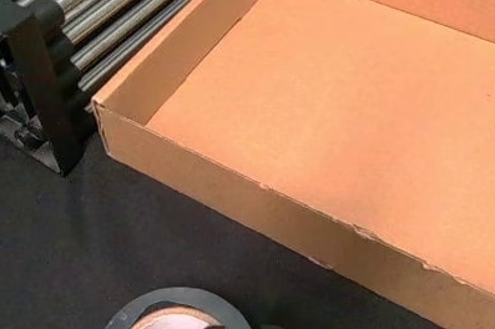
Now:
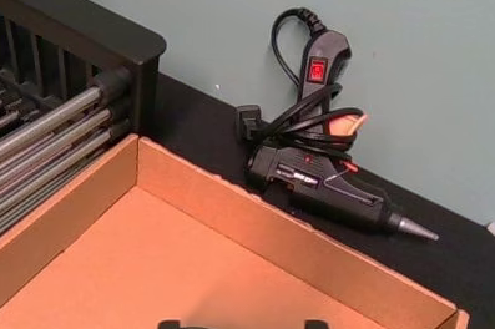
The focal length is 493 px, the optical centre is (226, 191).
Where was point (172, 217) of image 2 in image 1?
out of view
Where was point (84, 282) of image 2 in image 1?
[263, 39]
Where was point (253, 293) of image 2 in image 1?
[409, 39]
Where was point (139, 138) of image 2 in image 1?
out of view
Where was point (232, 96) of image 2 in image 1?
out of view
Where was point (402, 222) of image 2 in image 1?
out of view
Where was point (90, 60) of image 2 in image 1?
out of view
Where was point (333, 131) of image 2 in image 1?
out of view
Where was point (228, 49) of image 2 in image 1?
out of view
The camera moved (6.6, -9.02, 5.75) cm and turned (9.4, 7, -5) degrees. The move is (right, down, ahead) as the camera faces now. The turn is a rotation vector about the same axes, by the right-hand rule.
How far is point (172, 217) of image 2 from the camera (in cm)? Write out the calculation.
Match in image 1: out of view, so can't triangulate
Depth ~ 29.9 cm
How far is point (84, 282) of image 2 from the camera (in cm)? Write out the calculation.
Match in image 1: (263, 39)
Lens distortion: small
Corrected for the turn = (263, 39) rotated by (-9.4, -7, 5) degrees = (212, 125)
Shift in y = 125 - 282 = -157 px
Pixels from centre = 125 - 191 = -66 px
Depth = (focal length * move down - pixels from centre * move ahead) / shift = (493 * (-9.02) - (-66) * 5.75) / (-157) = (-4446.86 - (-379.5)) / (-157) = -4067.36 / (-157) = 25.9 cm
